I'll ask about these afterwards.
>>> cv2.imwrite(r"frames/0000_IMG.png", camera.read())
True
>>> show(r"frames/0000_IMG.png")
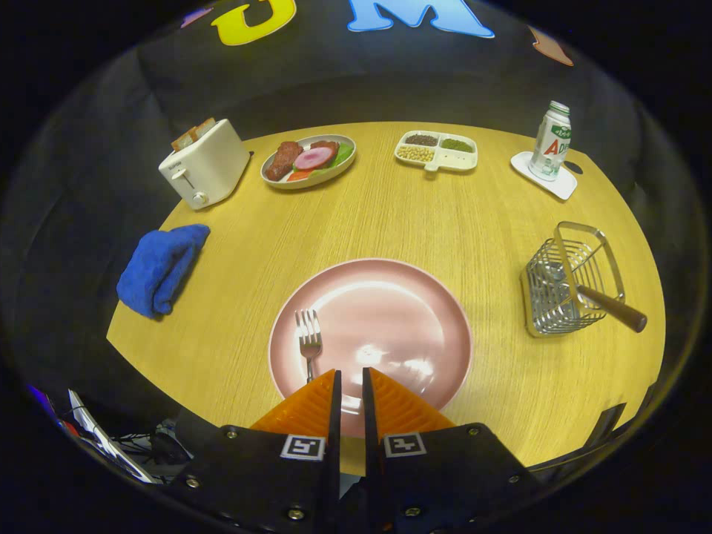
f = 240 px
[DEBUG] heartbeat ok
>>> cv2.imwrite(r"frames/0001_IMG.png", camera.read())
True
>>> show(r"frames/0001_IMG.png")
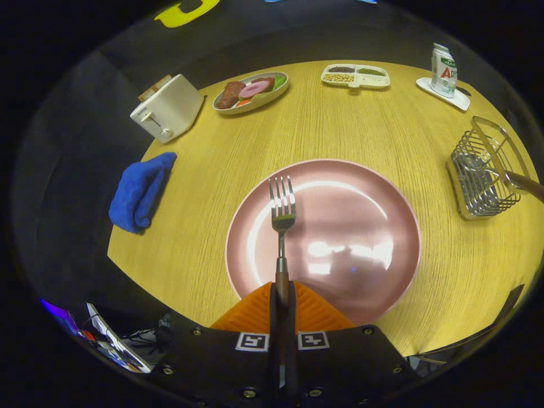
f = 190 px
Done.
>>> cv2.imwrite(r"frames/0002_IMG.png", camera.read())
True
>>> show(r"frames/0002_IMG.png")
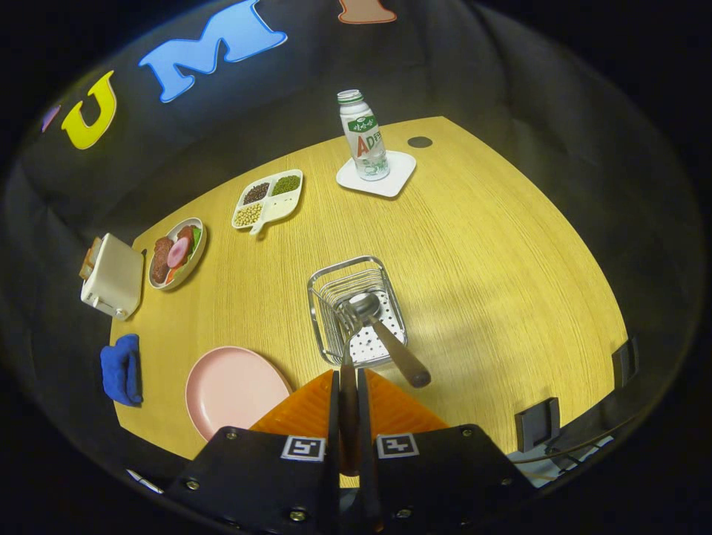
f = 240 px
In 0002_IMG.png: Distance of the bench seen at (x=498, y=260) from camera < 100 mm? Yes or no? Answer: No
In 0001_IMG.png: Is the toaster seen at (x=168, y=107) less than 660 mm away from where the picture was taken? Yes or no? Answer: Yes
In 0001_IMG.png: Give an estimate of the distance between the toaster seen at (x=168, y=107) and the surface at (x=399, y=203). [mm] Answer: Roughly 493 mm.
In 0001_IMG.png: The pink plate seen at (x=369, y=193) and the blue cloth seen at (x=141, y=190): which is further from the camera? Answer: The more distant is the blue cloth.
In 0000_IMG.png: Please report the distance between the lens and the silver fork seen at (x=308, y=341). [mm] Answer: 240 mm or so.
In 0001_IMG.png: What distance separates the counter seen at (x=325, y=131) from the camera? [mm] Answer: That's 258 mm.
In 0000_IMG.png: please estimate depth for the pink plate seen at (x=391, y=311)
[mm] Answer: The depth is 245 mm.
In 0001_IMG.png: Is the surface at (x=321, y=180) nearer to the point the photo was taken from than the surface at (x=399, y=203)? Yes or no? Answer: No
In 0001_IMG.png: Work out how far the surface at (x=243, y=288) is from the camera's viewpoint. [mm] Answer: I'd say 174 mm.
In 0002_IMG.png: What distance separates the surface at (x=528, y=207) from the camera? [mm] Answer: The camera is 312 mm from the surface at (x=528, y=207).
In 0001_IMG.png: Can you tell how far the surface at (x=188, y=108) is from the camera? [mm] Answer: 402 mm.
